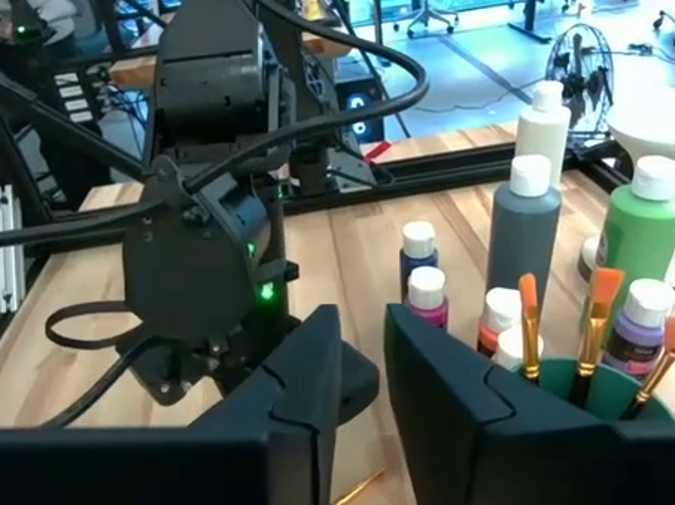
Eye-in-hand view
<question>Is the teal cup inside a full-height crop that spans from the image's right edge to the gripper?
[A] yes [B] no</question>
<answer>[A] yes</answer>
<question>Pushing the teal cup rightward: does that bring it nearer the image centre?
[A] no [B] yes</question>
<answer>[A] no</answer>
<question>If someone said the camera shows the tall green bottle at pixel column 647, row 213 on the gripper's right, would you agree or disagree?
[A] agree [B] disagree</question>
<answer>[A] agree</answer>
